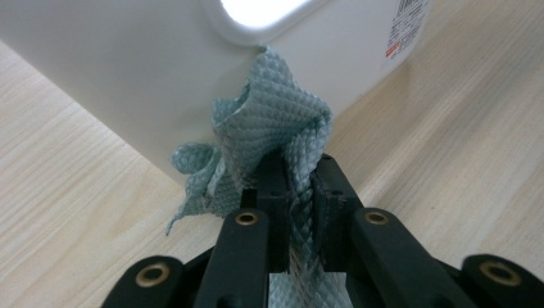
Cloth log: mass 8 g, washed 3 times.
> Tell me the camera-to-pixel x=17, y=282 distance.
Estimated at 149 mm.
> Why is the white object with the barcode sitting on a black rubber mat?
It's not on a black rubber mat, it's on a pale wood-grain surface.
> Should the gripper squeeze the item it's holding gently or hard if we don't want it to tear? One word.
Gently
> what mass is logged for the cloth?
The cloth's logged mass is 8 g.
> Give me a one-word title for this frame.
Grasp
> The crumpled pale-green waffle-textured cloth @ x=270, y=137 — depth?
Around 97 mm.
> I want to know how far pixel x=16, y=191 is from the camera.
Its depth is about 183 mm.
